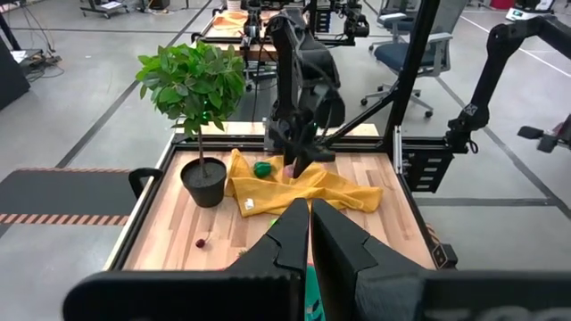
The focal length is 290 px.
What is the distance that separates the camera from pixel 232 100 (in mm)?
588

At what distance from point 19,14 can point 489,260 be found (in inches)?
289.42

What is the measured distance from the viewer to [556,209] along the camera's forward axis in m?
1.99

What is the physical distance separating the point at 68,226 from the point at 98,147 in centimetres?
84.3

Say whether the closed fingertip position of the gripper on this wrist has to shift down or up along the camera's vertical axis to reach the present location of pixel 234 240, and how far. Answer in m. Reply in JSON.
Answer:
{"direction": "down", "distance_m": 0.173}

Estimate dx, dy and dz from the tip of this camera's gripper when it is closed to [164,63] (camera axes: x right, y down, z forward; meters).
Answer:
(-0.238, -0.204, 0.424)

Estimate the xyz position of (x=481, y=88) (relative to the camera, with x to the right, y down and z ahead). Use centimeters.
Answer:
(54.5, -20.9, 80.5)

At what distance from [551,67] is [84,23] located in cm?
748.7

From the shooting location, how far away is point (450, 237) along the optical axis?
1.78 meters

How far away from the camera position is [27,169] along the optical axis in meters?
2.12

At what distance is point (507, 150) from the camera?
2.52m

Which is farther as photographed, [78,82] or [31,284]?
[78,82]

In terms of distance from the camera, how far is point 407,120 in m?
2.82

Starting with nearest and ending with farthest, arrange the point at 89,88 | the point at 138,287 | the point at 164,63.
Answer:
the point at 138,287 → the point at 164,63 → the point at 89,88

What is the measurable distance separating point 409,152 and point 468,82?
327.2cm

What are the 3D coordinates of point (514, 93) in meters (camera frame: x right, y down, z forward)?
(2.688, -0.829, 3.387)

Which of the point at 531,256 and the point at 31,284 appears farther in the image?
the point at 531,256

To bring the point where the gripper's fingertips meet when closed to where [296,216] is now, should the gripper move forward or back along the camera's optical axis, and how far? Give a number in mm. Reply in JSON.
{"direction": "back", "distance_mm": 22}

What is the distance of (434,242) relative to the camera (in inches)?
28.76

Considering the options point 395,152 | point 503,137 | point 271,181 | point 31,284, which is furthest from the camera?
point 503,137

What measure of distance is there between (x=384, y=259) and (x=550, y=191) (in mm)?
2836

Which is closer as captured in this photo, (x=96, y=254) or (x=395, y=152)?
(x=395, y=152)

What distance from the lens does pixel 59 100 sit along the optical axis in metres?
2.95

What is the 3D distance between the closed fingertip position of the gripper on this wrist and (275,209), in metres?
0.68

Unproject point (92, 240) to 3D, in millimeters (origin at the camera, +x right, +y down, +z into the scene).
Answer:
(-1132, 448, 1661)

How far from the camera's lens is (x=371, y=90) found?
10.648 feet

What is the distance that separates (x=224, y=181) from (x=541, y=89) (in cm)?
431.8
